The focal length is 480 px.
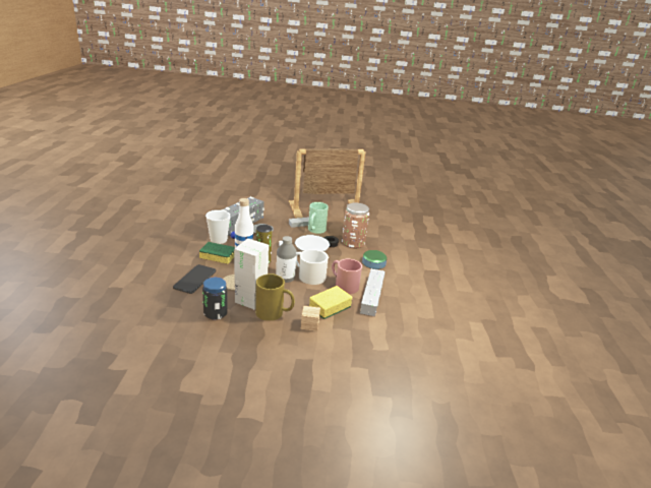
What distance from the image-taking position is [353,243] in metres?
1.797

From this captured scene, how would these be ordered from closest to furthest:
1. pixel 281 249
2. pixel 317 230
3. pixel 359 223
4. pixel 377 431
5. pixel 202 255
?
pixel 377 431 < pixel 281 249 < pixel 202 255 < pixel 359 223 < pixel 317 230

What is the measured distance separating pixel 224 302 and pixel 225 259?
300mm

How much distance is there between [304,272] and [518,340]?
677 mm

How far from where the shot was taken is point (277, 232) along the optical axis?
1.873m

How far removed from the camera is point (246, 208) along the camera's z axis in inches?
61.34

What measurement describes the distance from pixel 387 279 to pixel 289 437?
72.7 centimetres

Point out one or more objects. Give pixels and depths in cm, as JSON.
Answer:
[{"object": "mug", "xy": [310, 269], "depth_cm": 155.2}, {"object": "bowl", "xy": [311, 243], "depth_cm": 179.5}, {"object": "block", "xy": [310, 318], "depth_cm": 135.4}]

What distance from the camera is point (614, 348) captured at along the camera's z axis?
142.1 cm

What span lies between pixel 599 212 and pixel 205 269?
1879 millimetres

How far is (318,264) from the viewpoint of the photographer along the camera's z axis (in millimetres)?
1545

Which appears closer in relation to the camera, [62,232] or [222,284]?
[222,284]

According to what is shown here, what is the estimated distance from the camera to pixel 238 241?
1.598 m

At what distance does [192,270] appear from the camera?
157.3 centimetres

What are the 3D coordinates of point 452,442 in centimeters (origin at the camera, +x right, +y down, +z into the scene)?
(28.2, 44.3, 107.6)

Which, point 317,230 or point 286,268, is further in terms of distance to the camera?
point 317,230

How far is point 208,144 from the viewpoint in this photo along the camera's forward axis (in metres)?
2.713

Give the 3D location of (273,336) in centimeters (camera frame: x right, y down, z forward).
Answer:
(-14.5, 25.5, 133.9)
